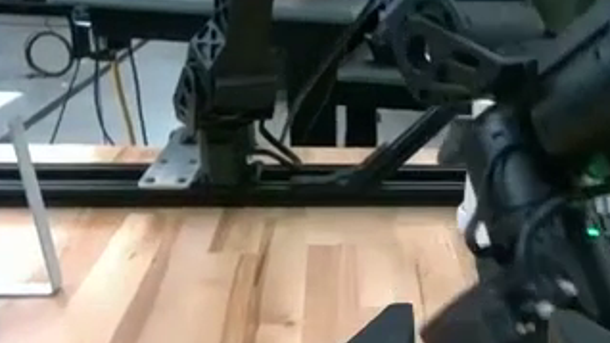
the spot at (93, 313) depth value: 491 mm.
the spot at (518, 338) depth value: 234 mm.
the spot at (582, 140) depth value: 258 mm.
the spot at (139, 236) depth value: 604 mm.
the spot at (41, 282) depth value: 533 mm.
the spot at (359, 309) depth value: 477 mm.
